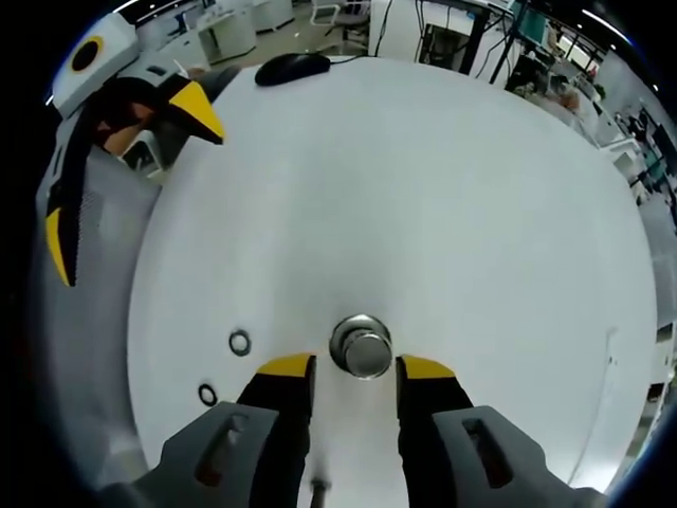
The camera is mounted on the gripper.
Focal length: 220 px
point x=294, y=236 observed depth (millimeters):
159
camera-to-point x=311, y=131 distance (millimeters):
193
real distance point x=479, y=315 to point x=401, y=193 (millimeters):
112
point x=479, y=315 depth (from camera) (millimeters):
139
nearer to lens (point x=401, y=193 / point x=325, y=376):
point x=325, y=376
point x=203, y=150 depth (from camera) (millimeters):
194
